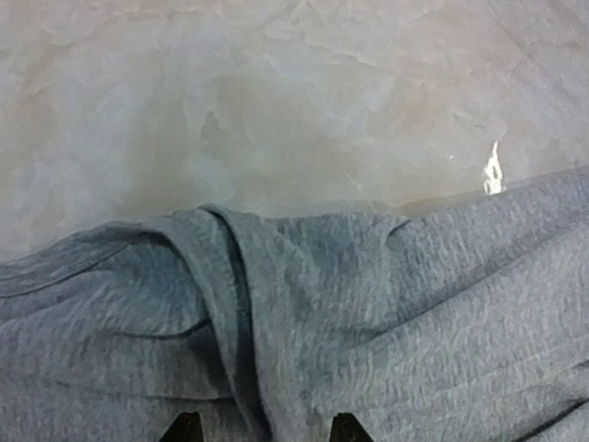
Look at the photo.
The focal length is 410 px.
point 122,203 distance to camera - 6.1 inches
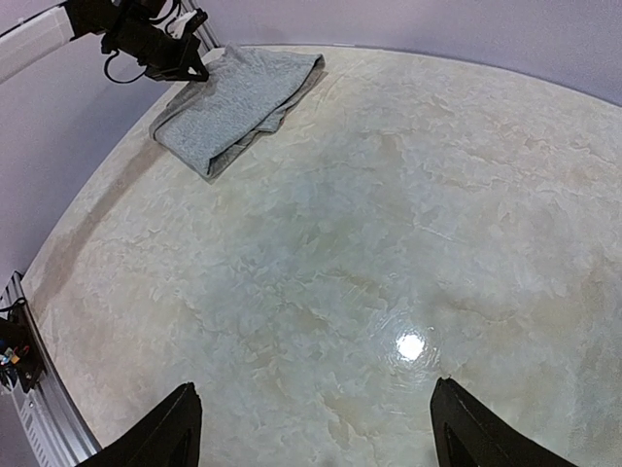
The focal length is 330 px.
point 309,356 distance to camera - 11.0 inches
